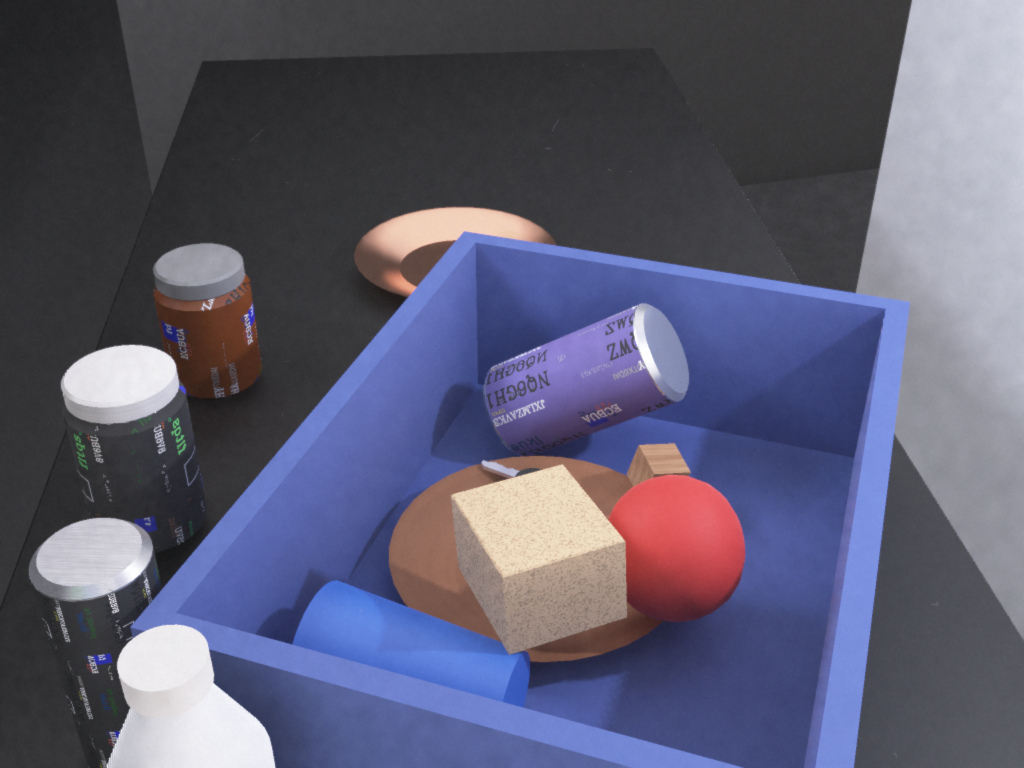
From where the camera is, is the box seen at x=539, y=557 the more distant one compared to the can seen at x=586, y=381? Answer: no
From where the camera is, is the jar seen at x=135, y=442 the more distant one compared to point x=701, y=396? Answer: no
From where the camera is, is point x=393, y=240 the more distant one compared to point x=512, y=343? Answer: yes
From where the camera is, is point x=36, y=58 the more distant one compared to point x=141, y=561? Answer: yes
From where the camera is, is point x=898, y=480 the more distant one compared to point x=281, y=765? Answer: yes
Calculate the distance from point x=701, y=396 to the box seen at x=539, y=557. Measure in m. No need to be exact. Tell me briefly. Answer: Around 0.29 m.
